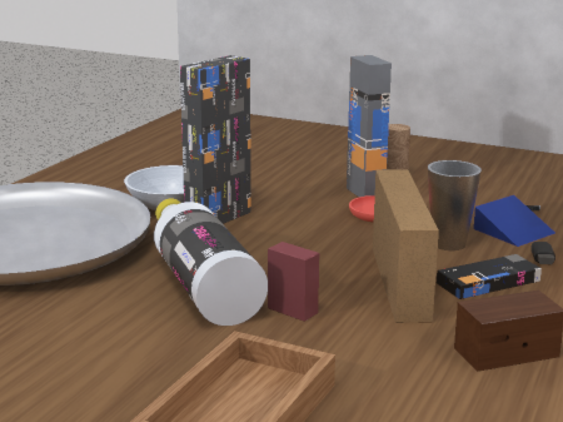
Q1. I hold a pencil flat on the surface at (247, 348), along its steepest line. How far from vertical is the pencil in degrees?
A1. 0°.

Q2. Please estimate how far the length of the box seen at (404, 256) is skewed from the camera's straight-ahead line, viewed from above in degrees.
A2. 2°.

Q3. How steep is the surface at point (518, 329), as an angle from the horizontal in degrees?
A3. 90°.

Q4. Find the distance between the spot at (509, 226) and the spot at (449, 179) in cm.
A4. 12 centimetres.

